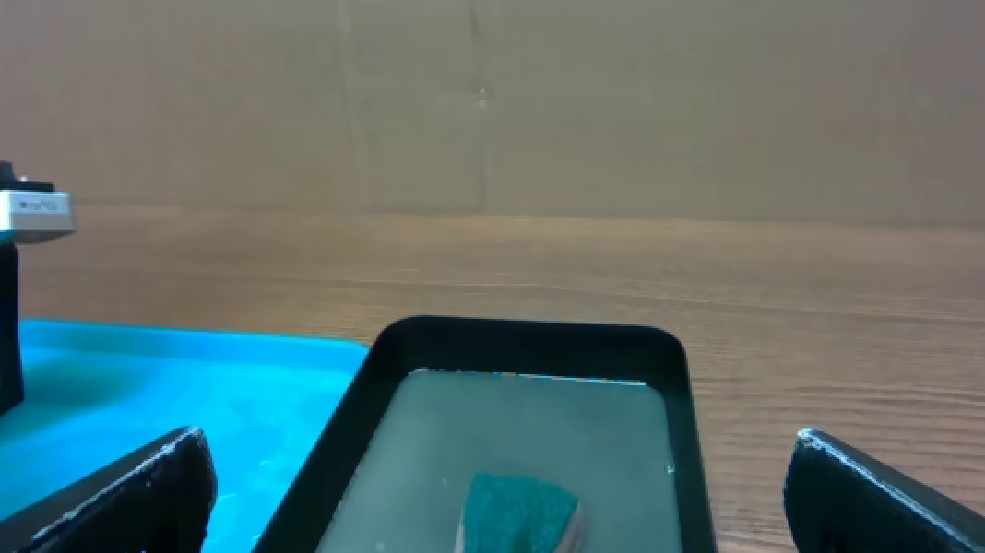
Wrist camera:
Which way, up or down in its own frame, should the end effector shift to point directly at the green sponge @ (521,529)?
Down.
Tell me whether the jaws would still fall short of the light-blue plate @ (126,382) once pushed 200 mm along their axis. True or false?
True.
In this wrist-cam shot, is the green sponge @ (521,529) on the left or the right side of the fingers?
Right.
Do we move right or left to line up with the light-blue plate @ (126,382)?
Left.
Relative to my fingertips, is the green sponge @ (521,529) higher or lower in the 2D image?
Lower.
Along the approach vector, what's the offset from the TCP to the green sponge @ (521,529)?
Roughly 11.4 cm.
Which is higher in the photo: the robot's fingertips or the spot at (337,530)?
The robot's fingertips.
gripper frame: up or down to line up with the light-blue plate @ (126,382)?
Down.
